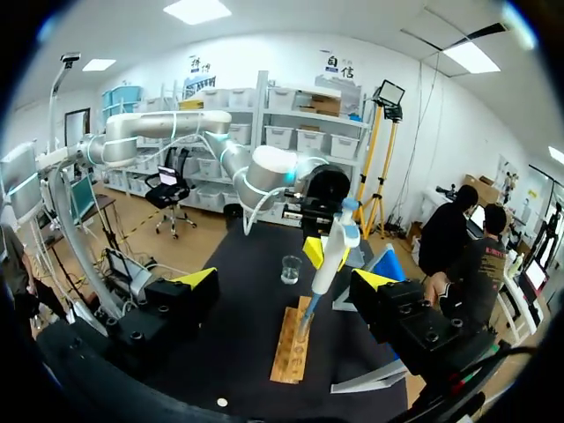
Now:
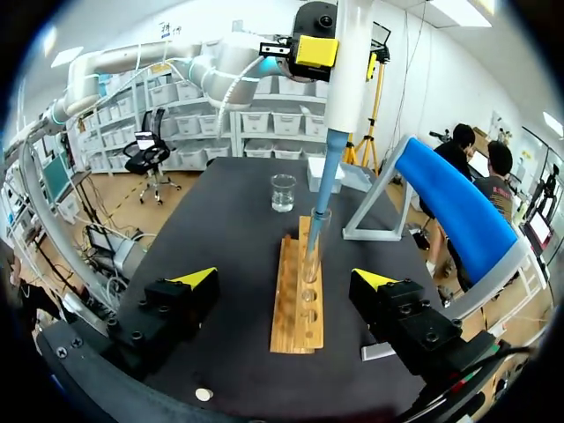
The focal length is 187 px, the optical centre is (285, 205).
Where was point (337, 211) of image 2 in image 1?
[332, 285]
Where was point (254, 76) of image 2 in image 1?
[276, 189]
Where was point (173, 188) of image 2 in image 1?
[188, 224]
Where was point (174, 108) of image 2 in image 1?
[197, 148]
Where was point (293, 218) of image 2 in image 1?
[296, 290]
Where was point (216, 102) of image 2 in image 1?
[246, 207]
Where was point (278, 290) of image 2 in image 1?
[280, 343]
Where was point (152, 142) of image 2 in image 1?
[174, 179]
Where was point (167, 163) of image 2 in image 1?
[186, 200]
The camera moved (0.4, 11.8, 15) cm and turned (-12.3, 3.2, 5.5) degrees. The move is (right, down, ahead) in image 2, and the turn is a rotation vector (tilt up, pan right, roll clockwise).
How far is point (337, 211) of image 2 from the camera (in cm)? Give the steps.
Match in image 1: (332, 285)
Lens distortion: too large to triangulate
Depth by eye ≈ 51.6 cm
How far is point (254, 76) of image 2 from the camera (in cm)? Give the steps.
Match in image 1: (276, 189)
Lens distortion: too large to triangulate
Depth by eye ≈ 30.0 cm
